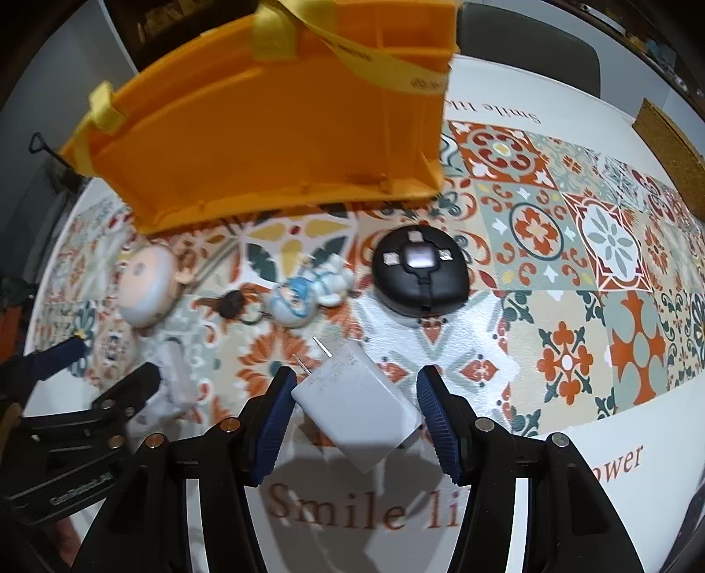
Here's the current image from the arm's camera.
Tell me the distance from the viewpoint to pixel (495, 249).
[A] 20.3 inches
[B] 11.5 inches
[C] 6.5 inches
[C]
Quick check: how far is pixel (527, 401) from pixel (316, 356)?
[A] 3.6 inches
[B] 5.0 inches
[B]
Which has the larger depth value, pixel (291, 428) or pixel (244, 181)?
[A] pixel (291, 428)
[B] pixel (244, 181)
[B]
From pixel (539, 200), how far is pixel (495, 249)?
[A] 8.6 inches
[B] 3.1 inches
[C] 5.1 inches
[D] 14.5 inches
[B]
For pixel (539, 200) and pixel (514, 344), whose distance to the camera is larger?
[A] pixel (539, 200)
[B] pixel (514, 344)
[A]
What depth would a depth sensor at the camera report for pixel (316, 356)?
[A] 6.1 inches
[B] 10.9 inches
[A]
please estimate depth for pixel (527, 401)
[A] 5.1 inches
[B] 3.5 inches
[A]
Compute the norm of the vector from pixel (514, 344) to pixel (291, 428).
[A] 5.5 inches
[B] 10.3 inches
[C] 1.6 inches
[D] 2.9 inches
[A]
